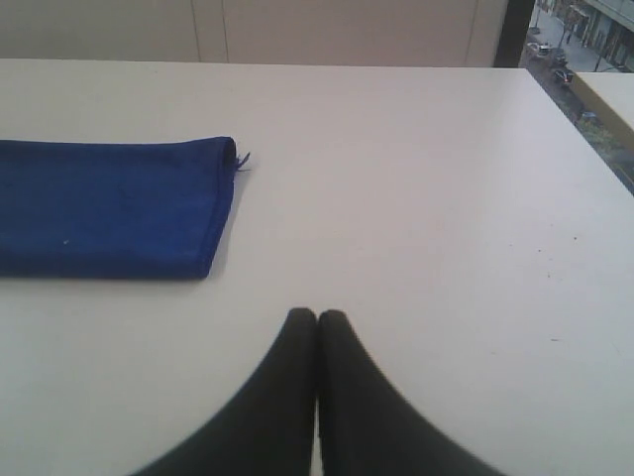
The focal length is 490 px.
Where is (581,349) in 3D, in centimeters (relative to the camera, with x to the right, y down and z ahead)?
(17.0, 8.4, 31.5)

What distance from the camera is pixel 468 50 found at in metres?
0.804

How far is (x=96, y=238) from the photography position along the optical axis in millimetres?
368

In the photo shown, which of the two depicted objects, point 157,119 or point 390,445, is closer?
point 390,445

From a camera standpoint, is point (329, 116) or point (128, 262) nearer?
point (128, 262)

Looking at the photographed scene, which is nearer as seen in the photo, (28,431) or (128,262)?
(28,431)

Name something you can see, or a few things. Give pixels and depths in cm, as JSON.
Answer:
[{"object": "blue towel", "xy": [110, 205], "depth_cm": 40.4}]

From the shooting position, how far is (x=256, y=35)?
77.3cm

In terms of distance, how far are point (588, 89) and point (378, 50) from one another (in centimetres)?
31.2

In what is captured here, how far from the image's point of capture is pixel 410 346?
1.028 ft

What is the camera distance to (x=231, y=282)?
0.355m

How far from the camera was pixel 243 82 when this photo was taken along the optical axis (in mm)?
655

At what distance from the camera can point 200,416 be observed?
27.1cm

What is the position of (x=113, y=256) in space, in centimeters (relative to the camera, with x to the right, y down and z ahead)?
(-14.4, 2.8, 35.2)

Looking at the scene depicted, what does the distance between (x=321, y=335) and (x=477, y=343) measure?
0.247 metres

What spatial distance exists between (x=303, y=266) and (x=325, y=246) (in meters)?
0.029

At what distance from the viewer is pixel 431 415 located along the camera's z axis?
0.276m

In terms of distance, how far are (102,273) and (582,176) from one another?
0.445 metres
